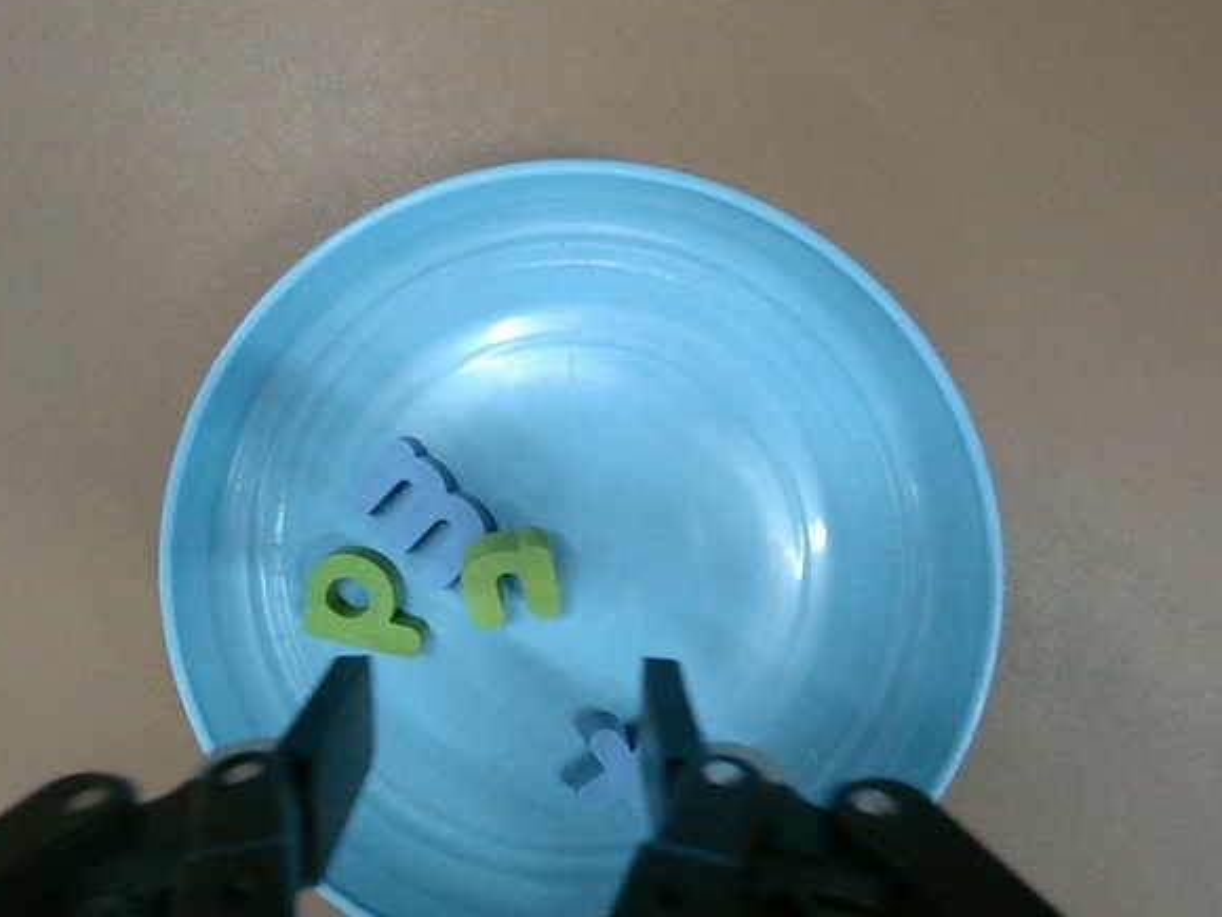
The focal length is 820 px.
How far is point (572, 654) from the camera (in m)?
0.22
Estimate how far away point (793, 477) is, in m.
0.21
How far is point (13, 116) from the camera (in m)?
0.21
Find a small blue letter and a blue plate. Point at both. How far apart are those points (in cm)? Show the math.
Small blue letter: at (601, 762), depth ≈ 21.4 cm
Blue plate: at (759, 433), depth ≈ 20.6 cm
Difference in the image plane ≈ 9.5 cm
Depth difference = 21.4 - 20.6 = 0.8 cm
Distance = sqrt(difference in the image plane^2 + depth difference^2) = sqrt(9.5^2 + 0.8^2) = 9.5 cm
